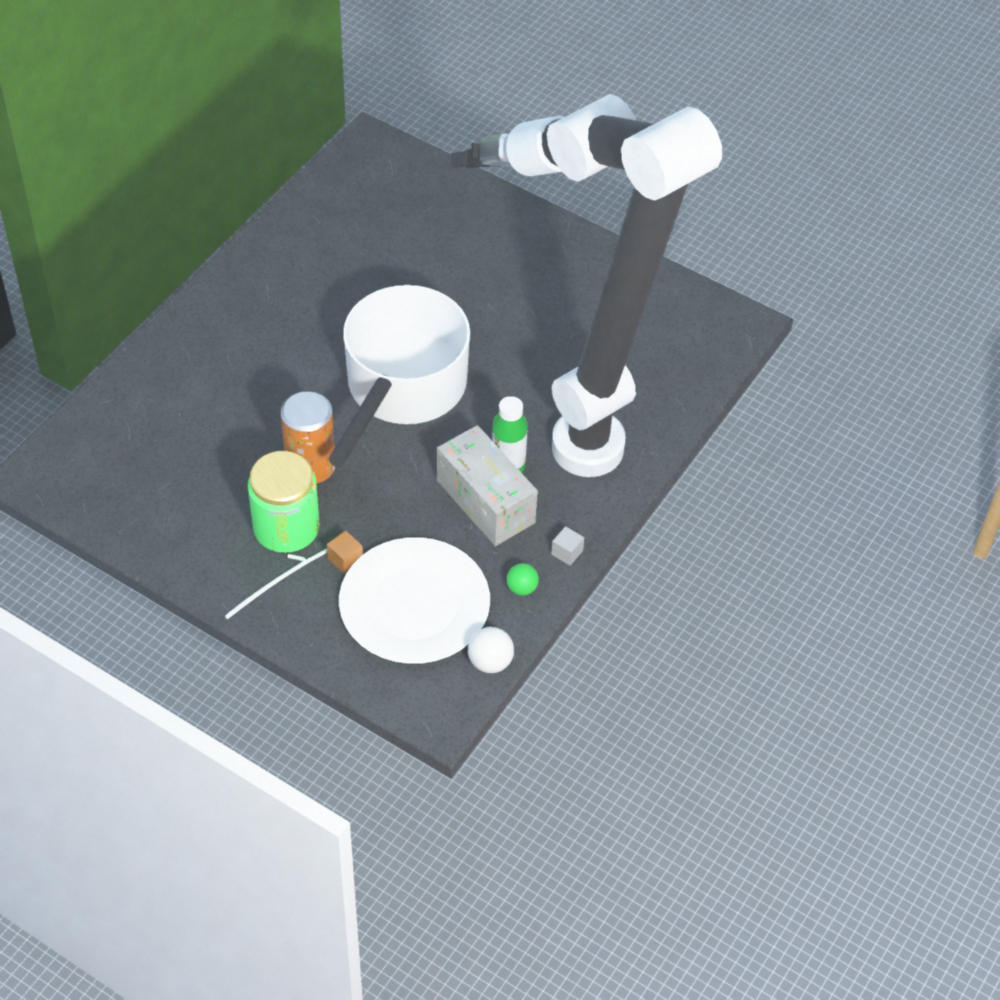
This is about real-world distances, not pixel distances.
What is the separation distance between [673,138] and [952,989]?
1631mm

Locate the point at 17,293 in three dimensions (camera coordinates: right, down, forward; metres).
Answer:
(-0.958, -0.410, 3.977)

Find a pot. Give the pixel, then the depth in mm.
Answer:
(403, 359), 2795 mm

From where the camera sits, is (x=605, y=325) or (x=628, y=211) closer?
(x=628, y=211)

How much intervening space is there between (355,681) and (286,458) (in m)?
0.299

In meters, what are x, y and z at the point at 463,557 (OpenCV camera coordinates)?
(-0.047, 0.074, 2.586)

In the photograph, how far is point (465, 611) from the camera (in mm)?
2542

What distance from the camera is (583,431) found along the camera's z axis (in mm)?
2639

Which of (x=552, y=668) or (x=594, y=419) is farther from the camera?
(x=552, y=668)

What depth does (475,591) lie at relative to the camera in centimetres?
255.7

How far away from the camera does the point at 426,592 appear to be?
256.4 cm

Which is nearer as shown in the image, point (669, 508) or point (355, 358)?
point (355, 358)

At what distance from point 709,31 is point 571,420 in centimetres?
214.2

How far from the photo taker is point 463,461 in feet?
8.544

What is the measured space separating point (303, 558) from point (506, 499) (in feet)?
0.899

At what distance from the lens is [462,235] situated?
115.92 inches

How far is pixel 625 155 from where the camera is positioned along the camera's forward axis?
2182mm

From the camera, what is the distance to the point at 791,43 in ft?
14.703

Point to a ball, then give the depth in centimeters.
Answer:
[490,650], 245.8 centimeters
